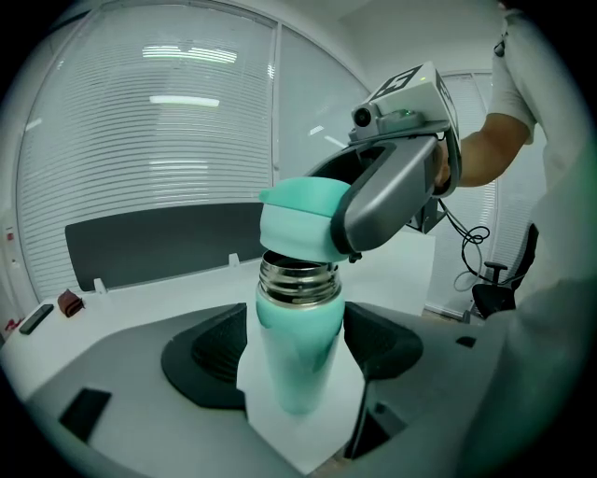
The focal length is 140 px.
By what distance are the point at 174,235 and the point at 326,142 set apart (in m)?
0.95

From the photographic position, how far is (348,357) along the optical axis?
7.41 inches

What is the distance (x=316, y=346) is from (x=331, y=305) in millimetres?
26

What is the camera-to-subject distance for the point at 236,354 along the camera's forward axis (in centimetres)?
6.5

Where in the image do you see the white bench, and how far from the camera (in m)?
(409, 270), 0.431 m

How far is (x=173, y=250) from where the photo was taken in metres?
0.40

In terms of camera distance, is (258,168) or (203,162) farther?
(258,168)

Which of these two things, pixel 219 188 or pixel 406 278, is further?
pixel 219 188

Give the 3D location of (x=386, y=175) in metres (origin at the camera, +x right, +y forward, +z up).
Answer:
(0.037, 0.050, 0.025)

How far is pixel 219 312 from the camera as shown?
2.57 inches

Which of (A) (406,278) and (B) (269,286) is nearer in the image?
(B) (269,286)

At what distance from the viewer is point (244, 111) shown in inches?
19.22

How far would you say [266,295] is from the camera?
0.07 m

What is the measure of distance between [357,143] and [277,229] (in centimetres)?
13.0

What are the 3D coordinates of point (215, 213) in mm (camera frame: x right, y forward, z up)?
(-308, 479, 86)

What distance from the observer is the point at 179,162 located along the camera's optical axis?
1.276 feet

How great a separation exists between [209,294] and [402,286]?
574mm

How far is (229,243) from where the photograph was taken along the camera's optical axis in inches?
21.01
